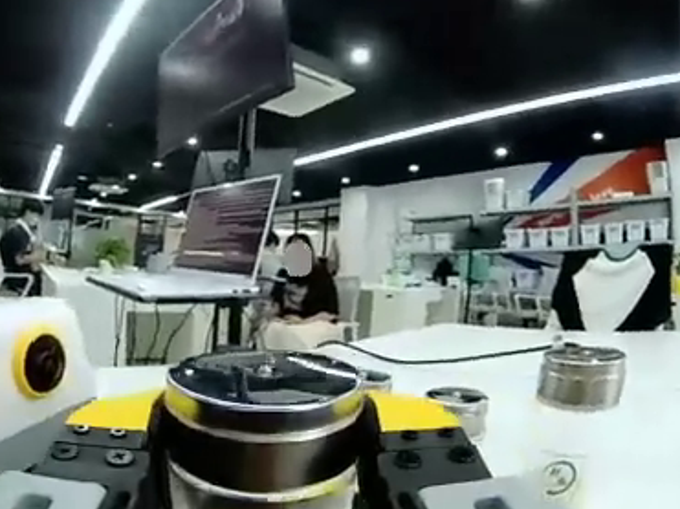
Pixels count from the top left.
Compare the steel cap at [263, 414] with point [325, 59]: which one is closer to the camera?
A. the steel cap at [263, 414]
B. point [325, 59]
A. the steel cap at [263, 414]
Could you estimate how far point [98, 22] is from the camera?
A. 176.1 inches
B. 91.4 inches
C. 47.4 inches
B. 91.4 inches
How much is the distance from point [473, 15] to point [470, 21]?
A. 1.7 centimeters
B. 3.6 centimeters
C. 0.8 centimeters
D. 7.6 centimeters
D. 7.6 centimeters
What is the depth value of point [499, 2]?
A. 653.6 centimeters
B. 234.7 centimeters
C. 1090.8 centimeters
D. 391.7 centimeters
B. 234.7 centimeters
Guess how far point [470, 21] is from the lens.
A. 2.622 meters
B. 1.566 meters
A. 2.622 meters
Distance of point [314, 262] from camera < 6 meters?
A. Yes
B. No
A. Yes
